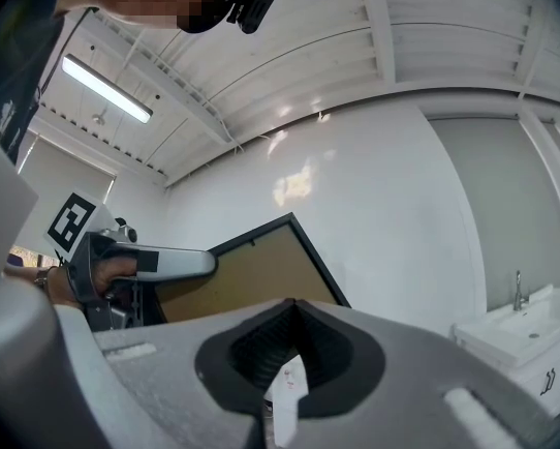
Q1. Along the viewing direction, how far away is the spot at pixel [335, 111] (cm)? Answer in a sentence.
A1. Measured from the camera, the spot at pixel [335, 111] is 141.0cm away.

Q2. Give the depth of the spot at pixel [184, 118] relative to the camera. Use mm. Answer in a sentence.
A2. The camera is separated from the spot at pixel [184, 118] by 1612mm.

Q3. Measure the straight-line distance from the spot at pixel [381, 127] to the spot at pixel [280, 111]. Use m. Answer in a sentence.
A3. Measured in 3D, the distance from the spot at pixel [381, 127] to the spot at pixel [280, 111] is 1.121m.

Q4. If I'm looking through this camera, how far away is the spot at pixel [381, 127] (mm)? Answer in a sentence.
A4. The spot at pixel [381, 127] sits 1104mm from the camera.

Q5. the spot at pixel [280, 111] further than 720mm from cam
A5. Yes

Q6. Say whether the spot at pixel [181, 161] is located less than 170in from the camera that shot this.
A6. Yes

